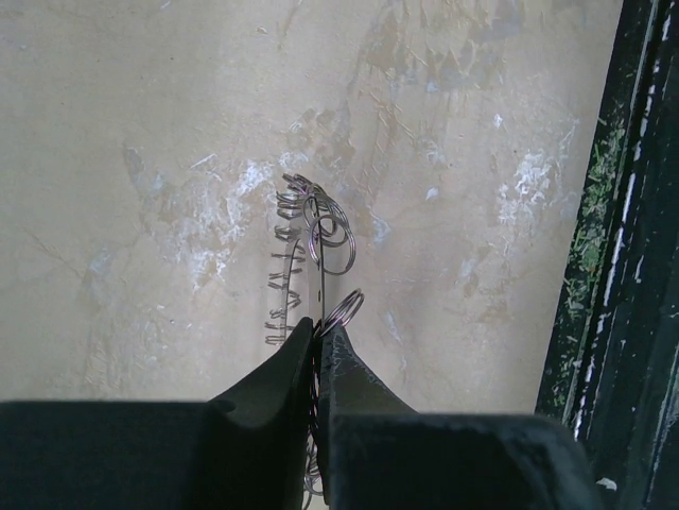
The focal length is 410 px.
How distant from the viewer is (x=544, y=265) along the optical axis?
30.4 cm

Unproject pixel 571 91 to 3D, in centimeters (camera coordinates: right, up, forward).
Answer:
(16.3, 12.0, 29.5)

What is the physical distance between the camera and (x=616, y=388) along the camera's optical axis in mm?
305

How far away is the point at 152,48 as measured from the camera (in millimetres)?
298

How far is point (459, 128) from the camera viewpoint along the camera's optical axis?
298mm

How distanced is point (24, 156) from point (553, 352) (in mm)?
424

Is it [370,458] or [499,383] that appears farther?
[499,383]

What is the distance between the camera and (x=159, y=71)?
0.981 feet

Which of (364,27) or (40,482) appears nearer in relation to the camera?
(40,482)

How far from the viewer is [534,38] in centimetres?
29.3

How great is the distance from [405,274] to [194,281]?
0.158 meters

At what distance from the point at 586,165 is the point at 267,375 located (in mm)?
298

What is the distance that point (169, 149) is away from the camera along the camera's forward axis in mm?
303

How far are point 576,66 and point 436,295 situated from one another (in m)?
0.193

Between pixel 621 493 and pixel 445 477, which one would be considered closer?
pixel 445 477

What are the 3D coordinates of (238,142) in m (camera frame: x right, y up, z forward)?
(-0.078, 0.085, 0.301)

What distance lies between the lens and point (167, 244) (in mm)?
307

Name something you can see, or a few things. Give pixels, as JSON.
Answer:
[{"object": "keyring", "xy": [314, 239]}]
